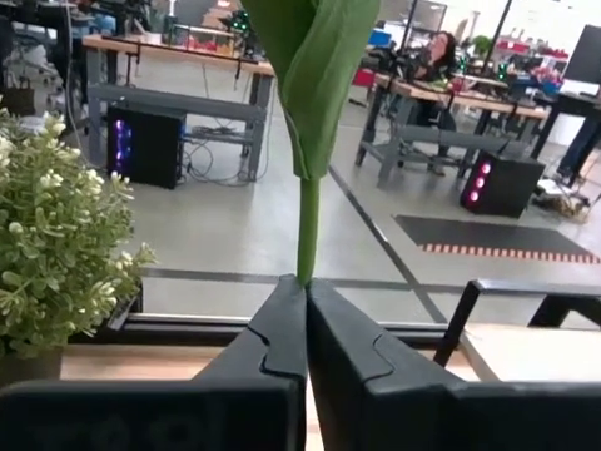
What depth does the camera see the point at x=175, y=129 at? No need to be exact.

around 2.4 metres

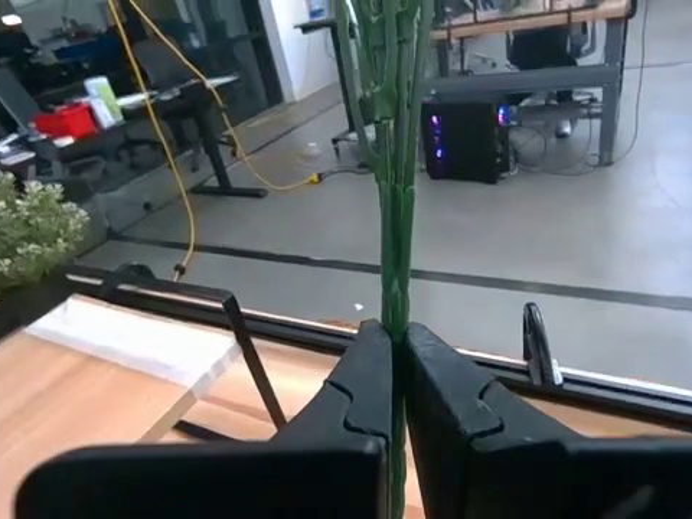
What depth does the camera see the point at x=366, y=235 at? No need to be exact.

around 2.5 metres

